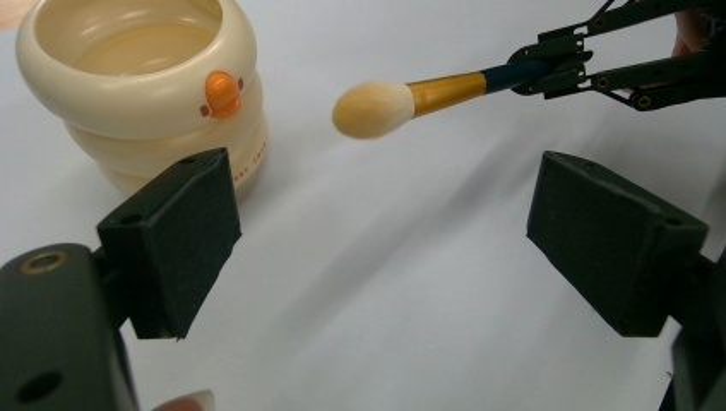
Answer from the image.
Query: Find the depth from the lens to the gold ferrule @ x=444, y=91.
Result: Looks like 17.2 centimetres.
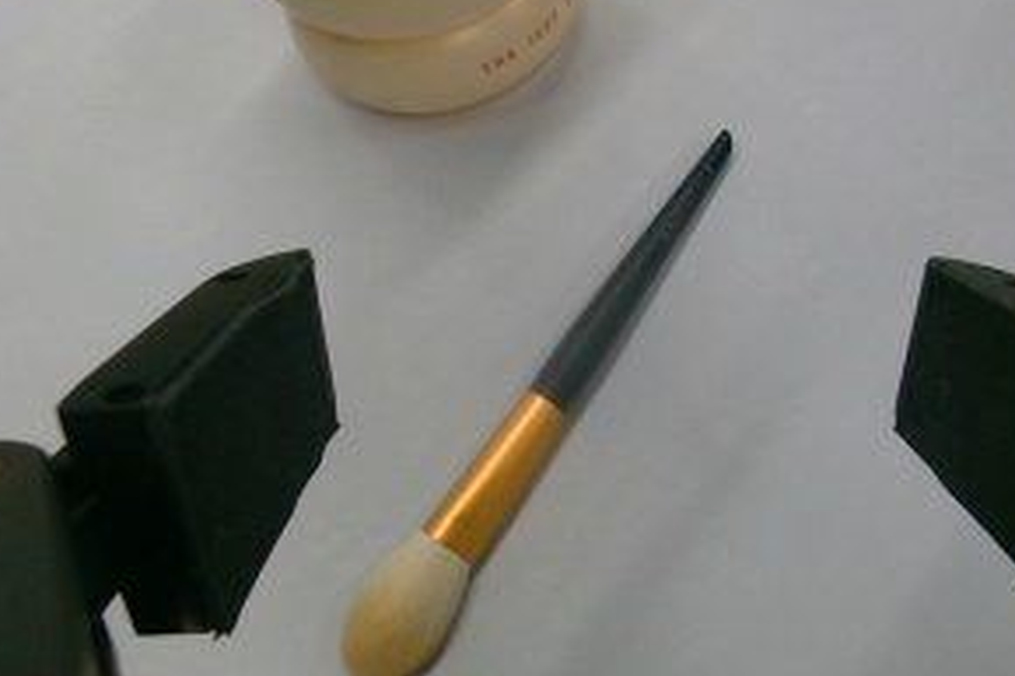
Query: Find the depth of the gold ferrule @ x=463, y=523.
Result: Looks like 19.3 centimetres.
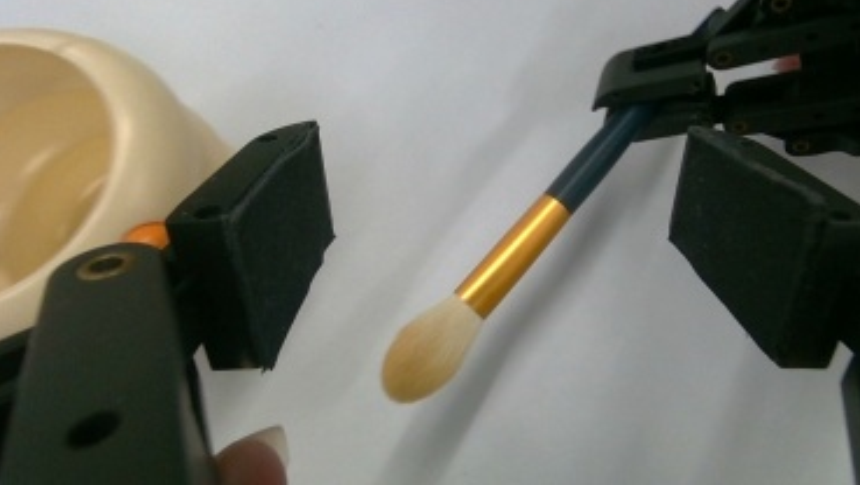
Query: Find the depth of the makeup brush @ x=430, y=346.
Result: Looks like 15.4 centimetres.
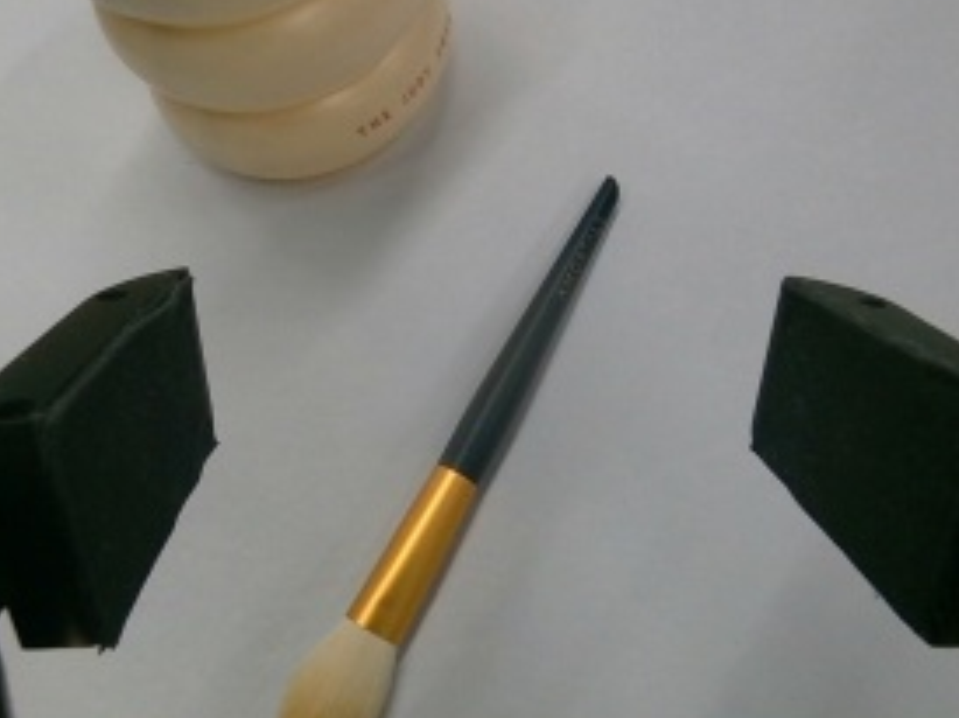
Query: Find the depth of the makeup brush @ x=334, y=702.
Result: Looks like 18.5 centimetres.
